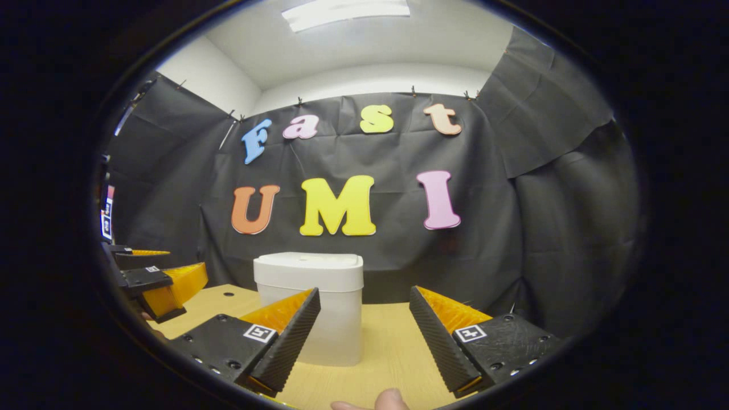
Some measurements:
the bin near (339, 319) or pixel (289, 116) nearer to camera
bin near (339, 319)

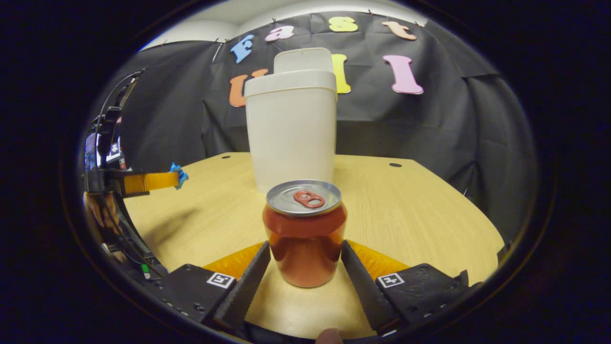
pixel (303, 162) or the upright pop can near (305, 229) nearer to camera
upright pop can near (305, 229)

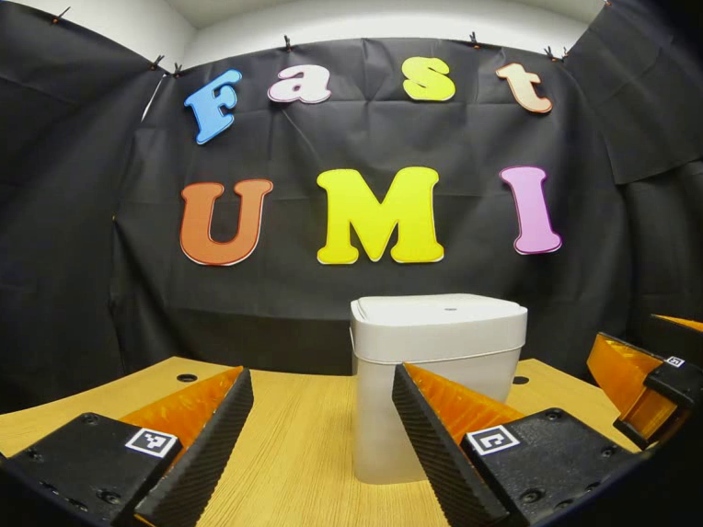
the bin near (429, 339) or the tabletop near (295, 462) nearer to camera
bin

